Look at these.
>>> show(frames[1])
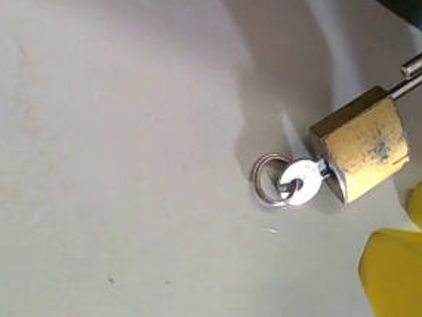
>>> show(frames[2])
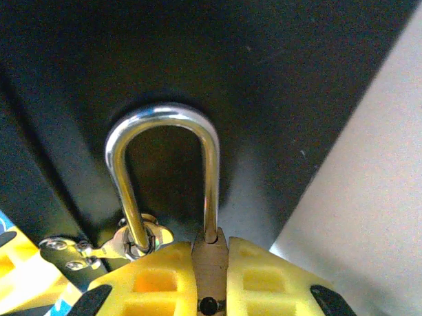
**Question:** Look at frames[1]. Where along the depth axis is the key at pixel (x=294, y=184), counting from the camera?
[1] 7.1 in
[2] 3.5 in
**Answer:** 1

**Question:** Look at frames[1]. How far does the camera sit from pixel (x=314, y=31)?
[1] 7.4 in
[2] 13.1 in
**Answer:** 1

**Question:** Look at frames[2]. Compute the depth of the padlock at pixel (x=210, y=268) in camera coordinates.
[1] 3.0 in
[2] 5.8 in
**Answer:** 1

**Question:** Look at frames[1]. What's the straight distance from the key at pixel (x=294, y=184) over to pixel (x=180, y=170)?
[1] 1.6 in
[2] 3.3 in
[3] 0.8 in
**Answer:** 1

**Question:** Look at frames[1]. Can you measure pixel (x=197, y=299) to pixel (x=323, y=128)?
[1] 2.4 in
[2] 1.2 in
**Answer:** 1

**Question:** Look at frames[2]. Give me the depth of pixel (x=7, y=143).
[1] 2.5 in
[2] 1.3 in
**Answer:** 1

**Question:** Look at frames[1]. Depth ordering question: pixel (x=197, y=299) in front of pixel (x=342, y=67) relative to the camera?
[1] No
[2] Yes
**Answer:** 2

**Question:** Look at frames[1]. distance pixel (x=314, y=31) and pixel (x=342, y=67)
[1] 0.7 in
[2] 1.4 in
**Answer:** 1

